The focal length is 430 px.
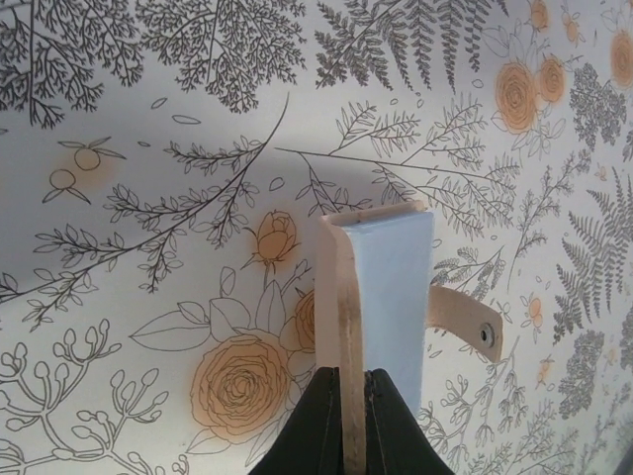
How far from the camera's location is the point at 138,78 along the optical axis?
0.455ft

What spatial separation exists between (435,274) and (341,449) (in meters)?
0.154

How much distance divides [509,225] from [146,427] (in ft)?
0.682

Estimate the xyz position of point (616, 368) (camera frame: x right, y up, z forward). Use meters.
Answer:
(0.243, -0.106, 0.328)

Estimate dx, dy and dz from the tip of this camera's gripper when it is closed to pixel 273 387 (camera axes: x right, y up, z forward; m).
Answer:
(-0.025, -0.024, 0.073)

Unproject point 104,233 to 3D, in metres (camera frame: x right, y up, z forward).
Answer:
(-0.065, 0.001, 0.136)

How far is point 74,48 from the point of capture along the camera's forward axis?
0.424ft

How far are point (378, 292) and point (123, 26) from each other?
117mm

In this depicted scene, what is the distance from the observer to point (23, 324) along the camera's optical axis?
12.6cm

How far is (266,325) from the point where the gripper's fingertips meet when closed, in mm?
76

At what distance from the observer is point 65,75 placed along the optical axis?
0.128 m

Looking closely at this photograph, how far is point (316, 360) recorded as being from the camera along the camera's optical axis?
7.00 inches

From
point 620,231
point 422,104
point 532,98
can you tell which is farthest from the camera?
point 620,231

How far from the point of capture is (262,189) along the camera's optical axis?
0.162 m

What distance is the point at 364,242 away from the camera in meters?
0.135

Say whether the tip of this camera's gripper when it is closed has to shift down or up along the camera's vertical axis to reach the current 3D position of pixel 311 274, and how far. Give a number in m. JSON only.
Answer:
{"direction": "up", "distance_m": 0.019}

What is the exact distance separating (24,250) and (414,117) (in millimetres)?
161

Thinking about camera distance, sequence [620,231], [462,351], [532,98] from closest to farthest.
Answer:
[462,351] → [532,98] → [620,231]

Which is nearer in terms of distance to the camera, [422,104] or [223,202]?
[223,202]

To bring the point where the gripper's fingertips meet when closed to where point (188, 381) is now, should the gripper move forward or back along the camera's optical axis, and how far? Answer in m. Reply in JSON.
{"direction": "forward", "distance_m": 0.056}

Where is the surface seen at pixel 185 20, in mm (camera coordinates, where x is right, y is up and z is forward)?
(-43, 72, 145)

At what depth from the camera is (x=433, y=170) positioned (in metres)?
0.209

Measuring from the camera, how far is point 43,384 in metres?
0.129

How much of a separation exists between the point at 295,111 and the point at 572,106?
21.2cm

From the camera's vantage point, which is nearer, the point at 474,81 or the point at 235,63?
the point at 235,63

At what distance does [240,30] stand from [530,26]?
187mm

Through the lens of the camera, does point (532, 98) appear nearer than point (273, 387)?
No
